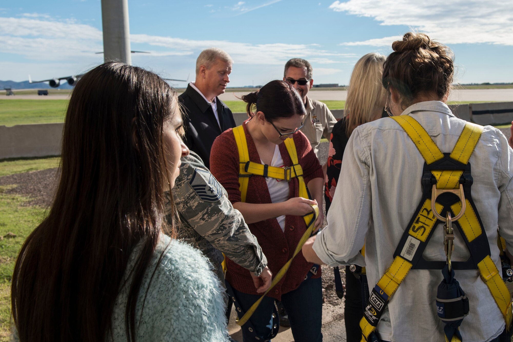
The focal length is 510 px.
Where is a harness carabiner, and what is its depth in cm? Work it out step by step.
Pixel: (448, 238)
Edges: (447, 211), (449, 271)
Apparent span = sqrt((449 - 447)**2 + (271 - 211)**2) = 60 px
Real span ~ 16.8 cm
Distance = focal length * real span / apparent span = 510 * 16.8 / 60 = 142.8 cm
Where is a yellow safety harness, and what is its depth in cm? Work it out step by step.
Pixel: (277, 174)
Edges: (242, 126), (246, 321)
Apparent span = sqrt((246 - 242)**2 + (321 - 126)**2) = 195 px
Real span ~ 81.8 cm
Distance = focal length * real span / apparent span = 510 * 81.8 / 195 = 213.9 cm
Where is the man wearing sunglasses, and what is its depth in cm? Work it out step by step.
Pixel: (314, 107)
Edges: (294, 58), (325, 173)
Apparent span = sqrt((325 - 294)**2 + (173 - 58)**2) = 119 px
Real span ~ 82.7 cm
Distance = focal length * real span / apparent span = 510 * 82.7 / 119 = 354.4 cm
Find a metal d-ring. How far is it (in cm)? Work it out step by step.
Pixel: (451, 191)
Edges: (431, 199), (465, 203)
Apparent span = sqrt((465 - 431)**2 + (203 - 199)**2) = 34 px
Real span ~ 9.9 cm
Distance = focal length * real span / apparent span = 510 * 9.9 / 34 = 148.5 cm
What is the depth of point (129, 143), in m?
1.23
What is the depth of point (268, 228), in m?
2.13
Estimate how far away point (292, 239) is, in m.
2.16
